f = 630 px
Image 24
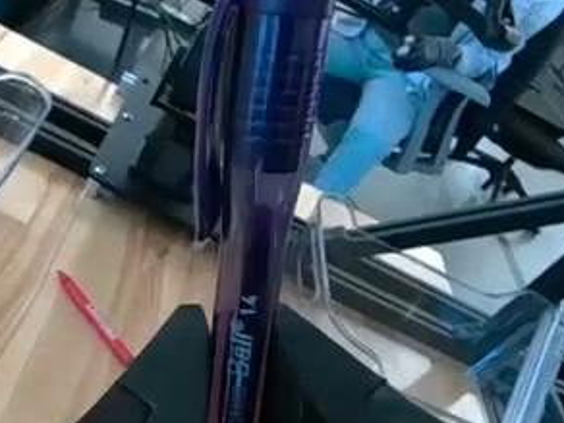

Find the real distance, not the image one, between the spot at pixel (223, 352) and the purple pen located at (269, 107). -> roughly 3.5 cm
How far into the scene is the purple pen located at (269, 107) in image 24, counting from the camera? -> roughly 8.2 cm
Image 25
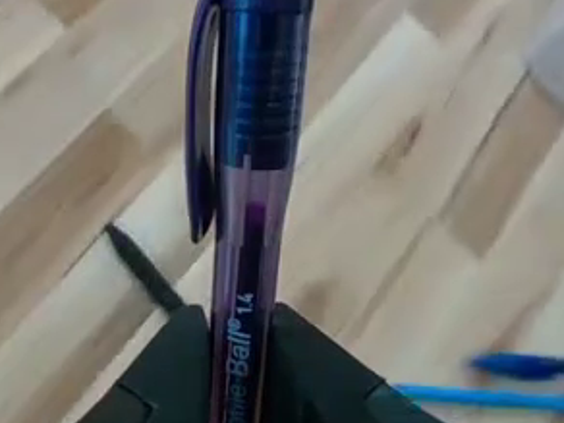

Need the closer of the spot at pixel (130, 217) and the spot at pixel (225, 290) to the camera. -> the spot at pixel (225, 290)
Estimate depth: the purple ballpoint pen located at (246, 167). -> roughly 8.5 cm
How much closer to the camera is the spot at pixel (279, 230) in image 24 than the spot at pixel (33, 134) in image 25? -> 21.0 cm
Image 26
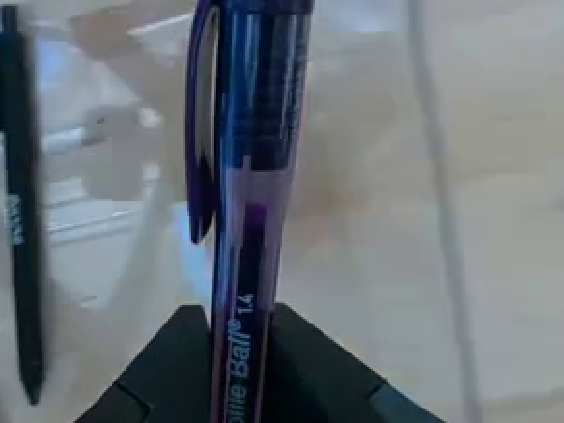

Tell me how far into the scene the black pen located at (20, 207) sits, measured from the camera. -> roughly 21.9 cm
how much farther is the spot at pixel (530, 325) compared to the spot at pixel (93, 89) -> roughly 3.7 cm
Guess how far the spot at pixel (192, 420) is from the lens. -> roughly 7.2 cm
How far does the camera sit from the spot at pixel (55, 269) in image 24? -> roughly 43.1 cm
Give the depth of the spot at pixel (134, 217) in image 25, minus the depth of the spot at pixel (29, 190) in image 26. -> 9.0 cm
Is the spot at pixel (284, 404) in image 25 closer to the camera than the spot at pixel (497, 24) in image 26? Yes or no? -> yes
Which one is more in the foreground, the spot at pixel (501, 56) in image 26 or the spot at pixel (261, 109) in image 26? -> the spot at pixel (261, 109) in image 26
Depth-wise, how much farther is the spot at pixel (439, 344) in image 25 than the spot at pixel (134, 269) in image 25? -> roughly 6.7 cm
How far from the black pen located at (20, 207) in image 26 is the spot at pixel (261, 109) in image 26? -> roughly 16.8 cm
